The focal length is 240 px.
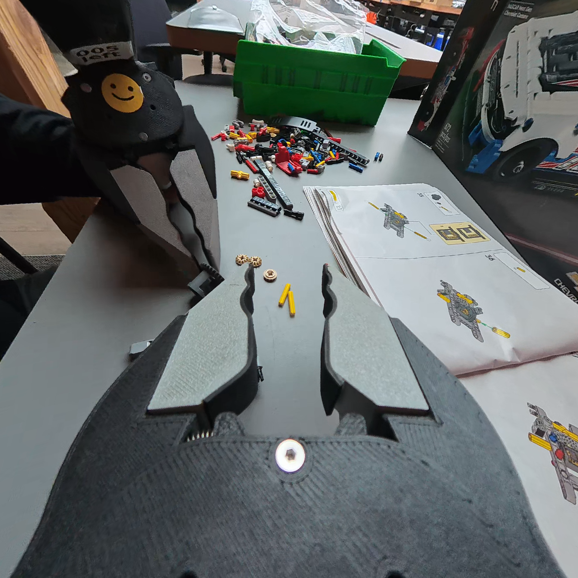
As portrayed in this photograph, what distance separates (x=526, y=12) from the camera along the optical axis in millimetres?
288

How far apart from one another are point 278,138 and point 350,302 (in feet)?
1.30

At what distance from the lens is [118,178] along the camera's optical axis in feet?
0.59

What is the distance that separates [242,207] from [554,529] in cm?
34.2

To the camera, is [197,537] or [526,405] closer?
[197,537]

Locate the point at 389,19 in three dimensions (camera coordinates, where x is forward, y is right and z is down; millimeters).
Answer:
(3198, 1328, -3551)

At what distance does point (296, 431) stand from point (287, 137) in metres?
0.43

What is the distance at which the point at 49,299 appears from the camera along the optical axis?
7.61 inches

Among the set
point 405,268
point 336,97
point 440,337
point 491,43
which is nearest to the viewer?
point 440,337

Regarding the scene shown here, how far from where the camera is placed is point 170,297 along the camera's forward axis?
0.20m

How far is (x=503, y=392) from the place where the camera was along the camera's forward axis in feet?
0.58

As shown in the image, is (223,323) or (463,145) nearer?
(223,323)

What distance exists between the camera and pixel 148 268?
0.724 ft

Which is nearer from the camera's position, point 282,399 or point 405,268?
point 282,399

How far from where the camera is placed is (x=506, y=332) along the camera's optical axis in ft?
0.66

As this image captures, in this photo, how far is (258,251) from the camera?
0.25 meters

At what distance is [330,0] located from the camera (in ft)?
1.64

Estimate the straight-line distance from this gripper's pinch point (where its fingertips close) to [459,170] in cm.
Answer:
39.3

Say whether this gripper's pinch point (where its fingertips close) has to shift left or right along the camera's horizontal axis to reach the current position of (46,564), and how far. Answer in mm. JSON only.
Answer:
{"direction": "left", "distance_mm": 39}

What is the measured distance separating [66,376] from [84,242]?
135mm

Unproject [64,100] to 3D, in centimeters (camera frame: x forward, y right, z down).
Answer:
(16.3, -15.1, -12.7)

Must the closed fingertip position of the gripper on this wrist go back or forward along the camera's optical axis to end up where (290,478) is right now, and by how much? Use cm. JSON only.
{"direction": "back", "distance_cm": 10.6}

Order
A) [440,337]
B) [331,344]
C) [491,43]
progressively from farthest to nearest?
[491,43] → [440,337] → [331,344]

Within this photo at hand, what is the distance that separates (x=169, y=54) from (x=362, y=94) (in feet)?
3.37

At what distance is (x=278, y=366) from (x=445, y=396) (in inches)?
4.92

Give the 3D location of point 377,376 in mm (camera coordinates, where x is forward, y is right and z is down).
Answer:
(71, 26, 26)

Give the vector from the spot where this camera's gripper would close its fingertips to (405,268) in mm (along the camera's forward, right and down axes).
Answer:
(90, 118, -6)
